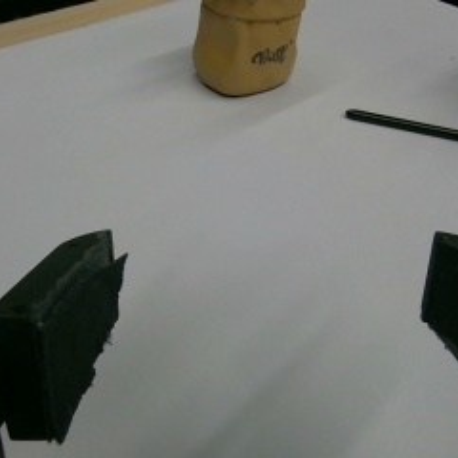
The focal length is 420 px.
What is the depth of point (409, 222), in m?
0.26
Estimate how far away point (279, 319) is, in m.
0.20
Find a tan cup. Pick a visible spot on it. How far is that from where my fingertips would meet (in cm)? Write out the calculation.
Where the fingertips would meet: at (270, 256), depth: about 11.4 cm
Tan cup: at (245, 52), depth: about 30.2 cm
Ahead = object depth - fingertip depth = 30.2 - 11.4 = 18.8 cm
Right of the fingertips: about -0.2 cm
Down from the fingertips: about -13.7 cm
Straight-line distance = sqrt(ahead^2 + right^2 + down^2) = sqrt(18.8^2 + (-0.2)^2 + (-13.7)^2) = 23.3 cm
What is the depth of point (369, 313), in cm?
20.9
